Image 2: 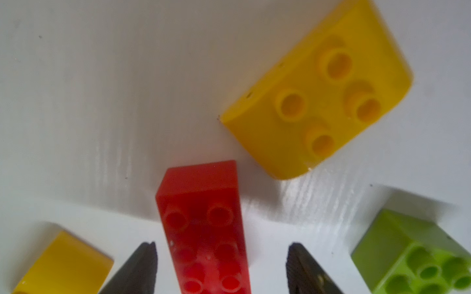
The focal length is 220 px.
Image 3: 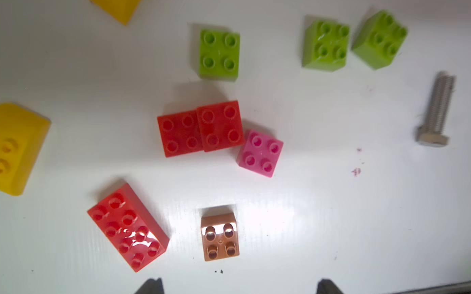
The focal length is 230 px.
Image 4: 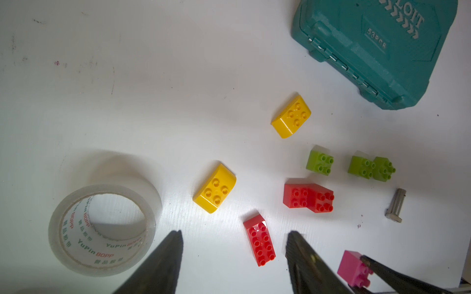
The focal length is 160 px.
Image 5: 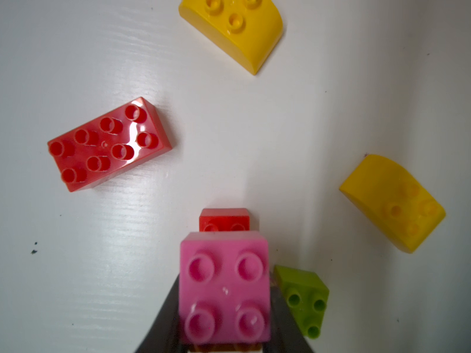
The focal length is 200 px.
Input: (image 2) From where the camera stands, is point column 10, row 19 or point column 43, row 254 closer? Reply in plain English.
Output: The closer one is point column 10, row 19.
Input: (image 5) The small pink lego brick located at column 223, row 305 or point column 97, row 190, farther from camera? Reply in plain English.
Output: Point column 97, row 190, I'd say.
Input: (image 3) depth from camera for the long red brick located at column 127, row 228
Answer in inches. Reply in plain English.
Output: Looks like 7 inches.
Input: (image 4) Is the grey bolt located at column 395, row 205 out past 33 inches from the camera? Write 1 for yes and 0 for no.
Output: 0
